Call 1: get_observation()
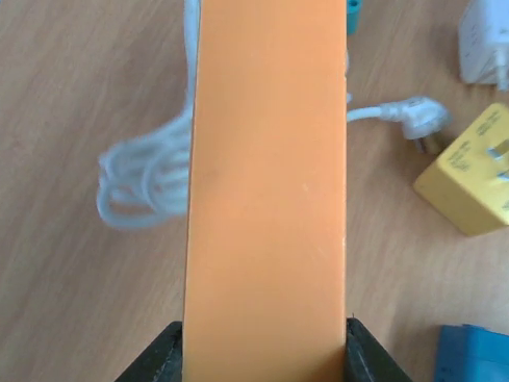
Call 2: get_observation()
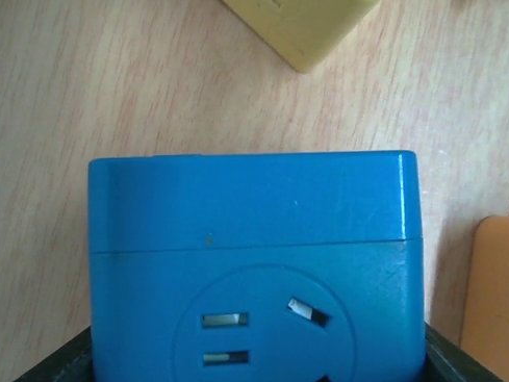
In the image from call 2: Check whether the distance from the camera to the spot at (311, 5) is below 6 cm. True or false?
false

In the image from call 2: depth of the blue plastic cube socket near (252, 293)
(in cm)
6.9

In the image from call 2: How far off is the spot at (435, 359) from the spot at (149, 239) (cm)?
5.5

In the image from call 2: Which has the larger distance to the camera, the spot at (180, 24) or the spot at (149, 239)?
spot at (180, 24)

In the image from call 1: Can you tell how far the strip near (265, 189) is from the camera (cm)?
8.1

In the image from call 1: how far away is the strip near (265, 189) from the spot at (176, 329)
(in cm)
3.5

